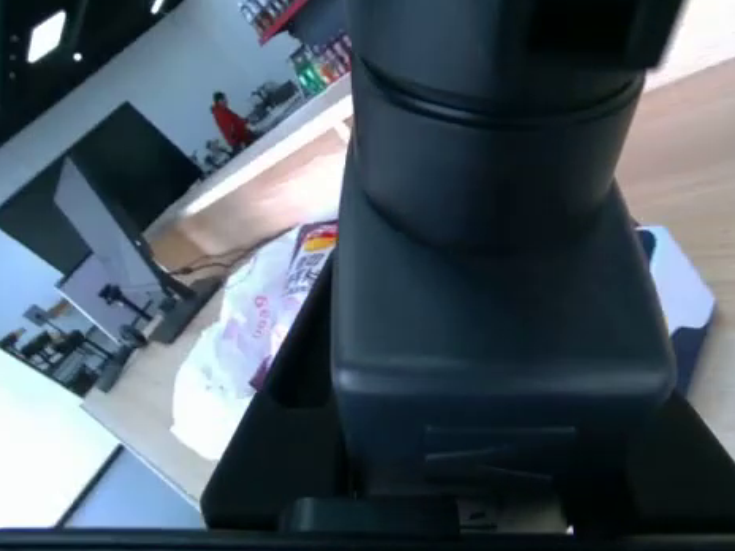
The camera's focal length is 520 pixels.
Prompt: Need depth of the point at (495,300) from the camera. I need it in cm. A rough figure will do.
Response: approx. 6 cm

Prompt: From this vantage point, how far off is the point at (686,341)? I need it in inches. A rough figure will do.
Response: approx. 10 in

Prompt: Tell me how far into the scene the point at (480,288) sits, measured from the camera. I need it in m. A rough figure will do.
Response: approx. 0.07 m

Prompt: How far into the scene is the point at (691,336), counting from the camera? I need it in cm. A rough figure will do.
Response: approx. 25 cm

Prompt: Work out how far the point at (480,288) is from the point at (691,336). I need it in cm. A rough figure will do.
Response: approx. 24 cm

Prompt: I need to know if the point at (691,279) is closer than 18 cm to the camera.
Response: no

